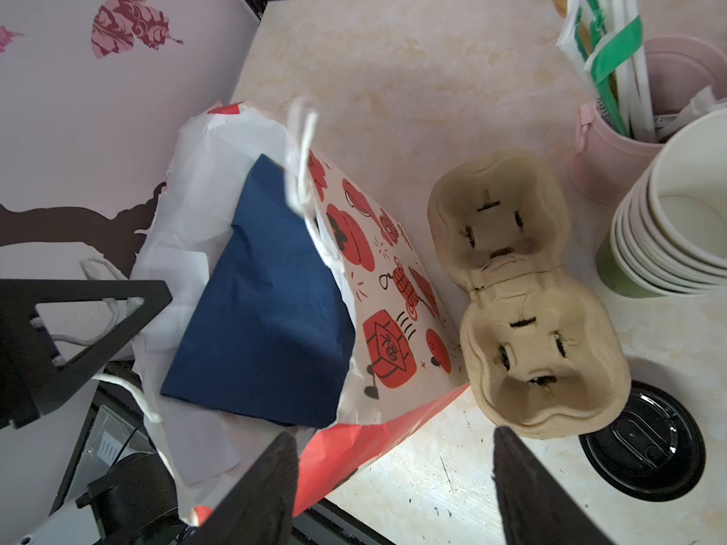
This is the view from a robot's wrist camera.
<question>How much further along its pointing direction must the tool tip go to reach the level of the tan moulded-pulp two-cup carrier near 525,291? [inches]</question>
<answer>Something like 5.9 in.</answer>
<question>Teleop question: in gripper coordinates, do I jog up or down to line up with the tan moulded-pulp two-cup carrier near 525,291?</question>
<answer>Move the gripper down.</answer>
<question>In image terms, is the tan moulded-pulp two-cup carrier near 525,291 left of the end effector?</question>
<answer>no</answer>
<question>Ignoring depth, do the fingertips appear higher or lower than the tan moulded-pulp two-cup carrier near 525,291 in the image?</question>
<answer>The fingertips are lower in the image.</answer>
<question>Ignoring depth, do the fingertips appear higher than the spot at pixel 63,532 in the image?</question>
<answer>Yes.</answer>
